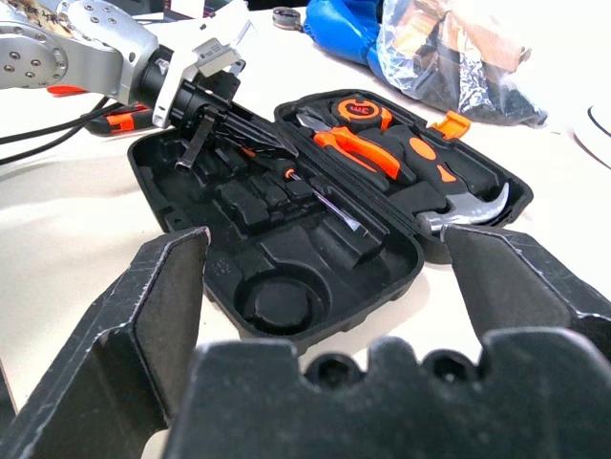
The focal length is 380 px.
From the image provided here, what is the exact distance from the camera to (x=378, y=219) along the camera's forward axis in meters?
0.287

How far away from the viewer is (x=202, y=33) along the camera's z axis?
27.6cm

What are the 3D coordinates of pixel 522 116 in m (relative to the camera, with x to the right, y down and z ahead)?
(0.284, -0.143, 0.487)

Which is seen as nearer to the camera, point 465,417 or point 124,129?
point 465,417

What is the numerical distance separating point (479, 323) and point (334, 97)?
39.1 centimetres

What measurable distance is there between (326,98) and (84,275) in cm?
30.6

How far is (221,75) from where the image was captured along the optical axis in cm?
30.2

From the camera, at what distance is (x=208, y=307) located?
24.0 centimetres

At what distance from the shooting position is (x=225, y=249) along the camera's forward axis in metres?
0.258

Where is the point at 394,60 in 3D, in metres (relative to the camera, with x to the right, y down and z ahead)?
(0.116, -0.210, 0.477)

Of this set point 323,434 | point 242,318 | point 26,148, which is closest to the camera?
point 323,434

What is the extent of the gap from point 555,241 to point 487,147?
161mm

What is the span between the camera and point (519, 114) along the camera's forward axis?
48.6 centimetres

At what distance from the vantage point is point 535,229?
13.11 inches

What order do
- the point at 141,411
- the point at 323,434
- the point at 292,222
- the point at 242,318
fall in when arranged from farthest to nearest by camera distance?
the point at 292,222, the point at 242,318, the point at 141,411, the point at 323,434

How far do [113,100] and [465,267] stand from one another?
43.3cm

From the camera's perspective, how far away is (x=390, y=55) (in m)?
0.480

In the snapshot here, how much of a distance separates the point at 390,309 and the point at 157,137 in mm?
239

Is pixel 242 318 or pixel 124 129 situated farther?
pixel 124 129

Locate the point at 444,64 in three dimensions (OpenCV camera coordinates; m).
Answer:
(0.173, -0.198, 0.461)

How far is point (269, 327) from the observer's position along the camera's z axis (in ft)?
0.711

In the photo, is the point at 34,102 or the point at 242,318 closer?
the point at 242,318

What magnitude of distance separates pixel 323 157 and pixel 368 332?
16.2 centimetres
